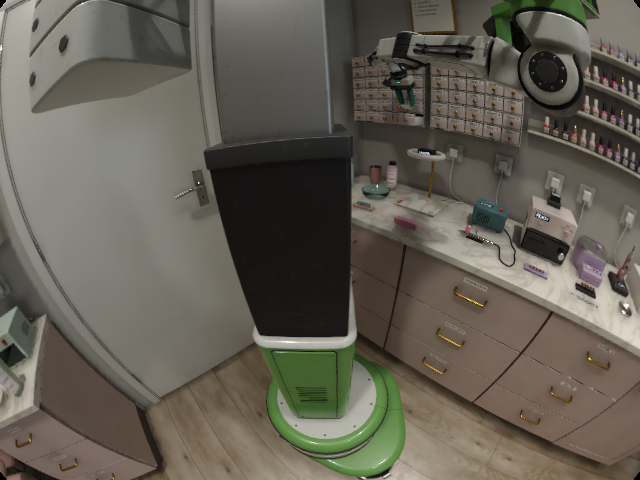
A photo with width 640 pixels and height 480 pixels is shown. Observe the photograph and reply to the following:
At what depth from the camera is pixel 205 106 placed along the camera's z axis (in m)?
0.719

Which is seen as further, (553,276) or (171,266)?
(171,266)

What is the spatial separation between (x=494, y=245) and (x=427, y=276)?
28.6 cm

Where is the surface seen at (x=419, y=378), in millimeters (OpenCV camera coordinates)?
(547, 762, 1077)

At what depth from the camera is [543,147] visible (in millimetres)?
628

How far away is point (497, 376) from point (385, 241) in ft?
2.483

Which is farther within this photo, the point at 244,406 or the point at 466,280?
the point at 244,406

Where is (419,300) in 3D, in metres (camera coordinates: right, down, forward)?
(0.396, 0.241, 0.871)

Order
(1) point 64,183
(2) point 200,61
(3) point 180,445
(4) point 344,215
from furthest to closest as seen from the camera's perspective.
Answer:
(3) point 180,445 > (2) point 200,61 > (1) point 64,183 > (4) point 344,215

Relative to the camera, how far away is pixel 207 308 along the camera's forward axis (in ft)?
3.444

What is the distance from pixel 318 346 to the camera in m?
0.330

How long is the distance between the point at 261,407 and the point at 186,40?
1.418 metres

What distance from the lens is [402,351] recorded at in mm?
1061

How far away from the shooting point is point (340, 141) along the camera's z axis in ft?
0.635

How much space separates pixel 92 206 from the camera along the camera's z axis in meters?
0.553

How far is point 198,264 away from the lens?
0.949 meters

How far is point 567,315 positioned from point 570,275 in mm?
218

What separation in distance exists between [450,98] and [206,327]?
1.567 metres

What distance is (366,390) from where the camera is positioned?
633mm

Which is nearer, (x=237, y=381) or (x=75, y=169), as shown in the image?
(x=75, y=169)

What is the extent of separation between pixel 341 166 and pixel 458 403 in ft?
4.443

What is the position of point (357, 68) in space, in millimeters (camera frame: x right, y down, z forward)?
(195, -891, 1004)

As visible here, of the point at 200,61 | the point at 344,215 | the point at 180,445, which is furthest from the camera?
the point at 180,445
